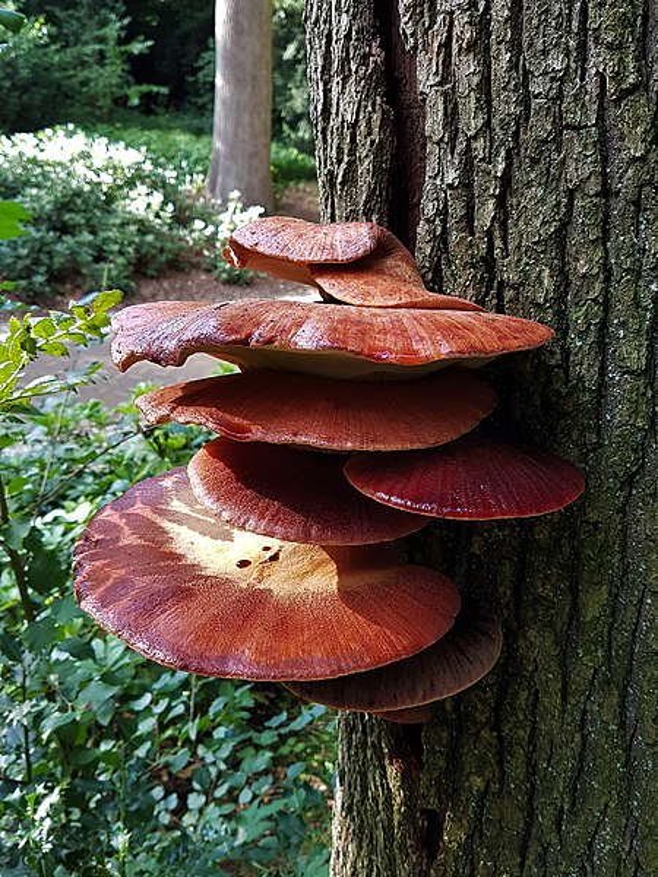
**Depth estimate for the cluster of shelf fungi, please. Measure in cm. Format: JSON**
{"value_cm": 62.3}

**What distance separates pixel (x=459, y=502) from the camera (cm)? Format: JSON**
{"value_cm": 54.6}

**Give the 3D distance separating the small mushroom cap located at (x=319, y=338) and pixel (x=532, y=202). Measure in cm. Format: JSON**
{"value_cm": 16.4}

